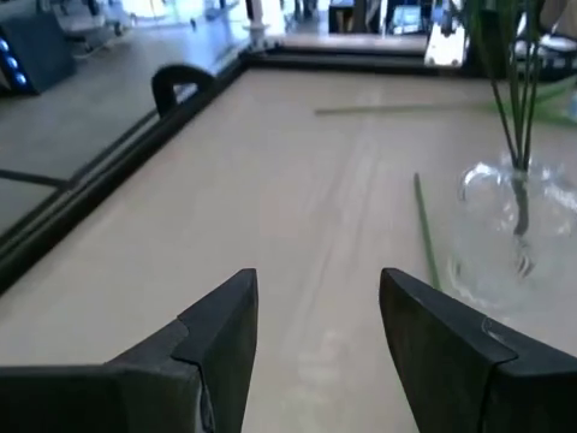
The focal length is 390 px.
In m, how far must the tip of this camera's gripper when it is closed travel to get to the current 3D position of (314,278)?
0.20

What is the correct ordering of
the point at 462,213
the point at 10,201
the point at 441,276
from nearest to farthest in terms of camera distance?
the point at 462,213
the point at 441,276
the point at 10,201

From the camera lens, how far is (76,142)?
2385mm

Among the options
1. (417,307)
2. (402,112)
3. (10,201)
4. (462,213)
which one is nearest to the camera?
(417,307)

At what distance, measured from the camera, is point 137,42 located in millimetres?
3884

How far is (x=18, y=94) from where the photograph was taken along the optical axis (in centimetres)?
309.8

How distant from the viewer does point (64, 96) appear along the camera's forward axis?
9.786 feet

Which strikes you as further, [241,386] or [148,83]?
[148,83]

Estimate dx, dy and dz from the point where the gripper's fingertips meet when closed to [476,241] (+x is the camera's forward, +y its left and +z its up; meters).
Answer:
(0.140, -0.112, 0.004)

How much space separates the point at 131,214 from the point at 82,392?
0.37 metres

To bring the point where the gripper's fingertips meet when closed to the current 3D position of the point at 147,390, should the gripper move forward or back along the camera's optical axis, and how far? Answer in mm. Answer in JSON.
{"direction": "back", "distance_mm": 68}

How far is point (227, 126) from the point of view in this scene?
502 millimetres

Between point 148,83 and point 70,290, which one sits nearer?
point 70,290

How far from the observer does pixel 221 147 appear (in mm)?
465

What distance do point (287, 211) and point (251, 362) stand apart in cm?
27.4

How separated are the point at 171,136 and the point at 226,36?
371.8cm

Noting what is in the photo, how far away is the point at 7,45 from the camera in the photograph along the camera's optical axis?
281.8cm

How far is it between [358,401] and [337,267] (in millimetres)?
107

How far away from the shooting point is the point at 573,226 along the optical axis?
0.22 m

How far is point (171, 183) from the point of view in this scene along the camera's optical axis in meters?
0.41

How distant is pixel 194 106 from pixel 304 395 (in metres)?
0.42

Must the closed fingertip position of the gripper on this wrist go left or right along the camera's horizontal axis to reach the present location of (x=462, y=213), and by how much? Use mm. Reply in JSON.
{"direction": "right", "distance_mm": 104}

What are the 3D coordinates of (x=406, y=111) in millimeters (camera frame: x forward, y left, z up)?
(503, -152, 135)

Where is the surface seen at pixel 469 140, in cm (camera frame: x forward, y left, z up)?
(43.9, -20.3, 8.6)

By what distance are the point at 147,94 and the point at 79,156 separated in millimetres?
870

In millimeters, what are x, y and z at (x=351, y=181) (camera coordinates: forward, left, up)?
(397, -64, 36)

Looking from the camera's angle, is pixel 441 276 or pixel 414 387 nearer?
pixel 414 387
